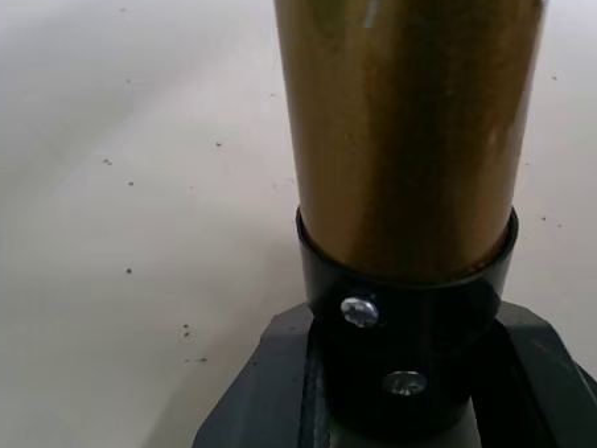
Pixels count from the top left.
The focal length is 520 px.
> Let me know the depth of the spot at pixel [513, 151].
roughly 6.0 cm
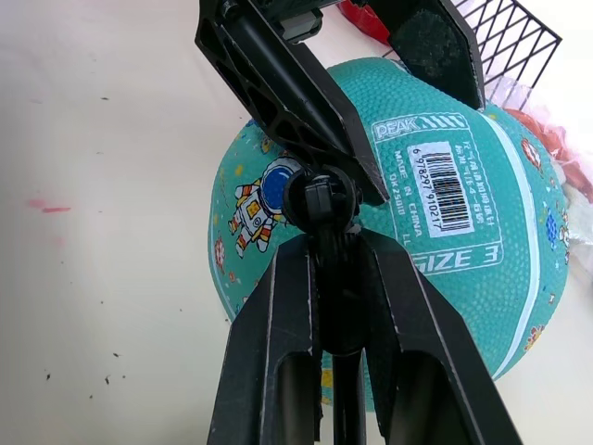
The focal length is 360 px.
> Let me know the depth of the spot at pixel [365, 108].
roughly 12.6 cm
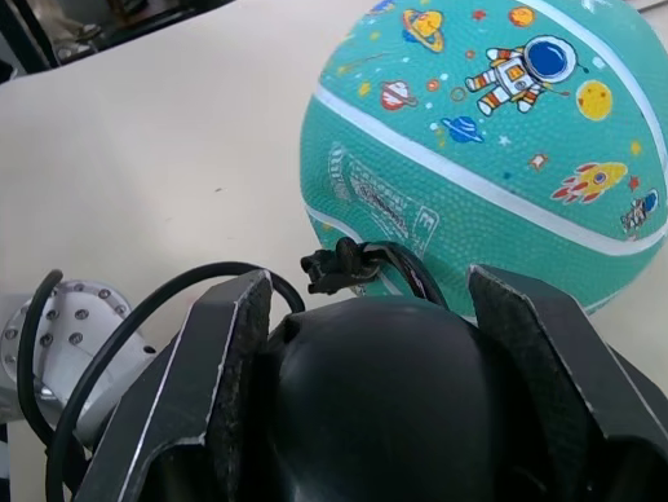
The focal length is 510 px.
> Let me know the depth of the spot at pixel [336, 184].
roughly 19.6 cm
